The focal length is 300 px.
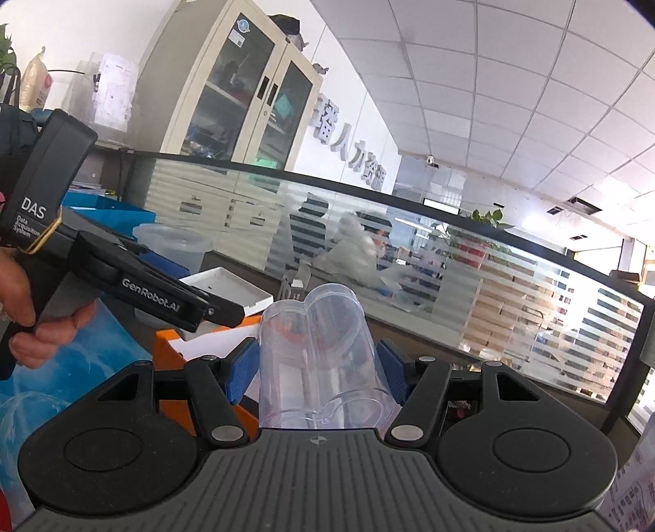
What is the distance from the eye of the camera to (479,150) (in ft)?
11.391

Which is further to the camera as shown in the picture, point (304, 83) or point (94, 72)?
point (304, 83)

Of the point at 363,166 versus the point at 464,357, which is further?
the point at 363,166

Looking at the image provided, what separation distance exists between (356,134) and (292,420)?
341.2 cm

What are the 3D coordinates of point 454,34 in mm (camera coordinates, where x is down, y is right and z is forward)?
(-1711, 998, 1532)

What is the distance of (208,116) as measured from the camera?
1.006 meters

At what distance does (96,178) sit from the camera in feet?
3.293

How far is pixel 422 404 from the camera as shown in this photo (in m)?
0.067

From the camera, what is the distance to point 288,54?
46.52 inches

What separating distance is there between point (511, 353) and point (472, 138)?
3687mm

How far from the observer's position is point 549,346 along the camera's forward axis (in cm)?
40.3

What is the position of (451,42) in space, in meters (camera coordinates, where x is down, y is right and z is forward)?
(-1.726, 1.019, 1.643)

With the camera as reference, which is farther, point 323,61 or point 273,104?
point 323,61

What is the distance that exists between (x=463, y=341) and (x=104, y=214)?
71.5 cm

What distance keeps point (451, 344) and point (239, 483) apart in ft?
1.686

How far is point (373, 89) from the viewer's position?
294.6cm

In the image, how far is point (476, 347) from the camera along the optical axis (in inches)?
18.24

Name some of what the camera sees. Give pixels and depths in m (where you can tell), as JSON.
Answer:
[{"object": "clear heart-shaped container", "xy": [323, 364]}, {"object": "clear tub", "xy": [172, 245]}, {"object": "blue bin", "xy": [107, 210]}, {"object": "orange box", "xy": [172, 351], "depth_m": 0.286}, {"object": "white tray", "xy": [229, 288], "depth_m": 0.273}]
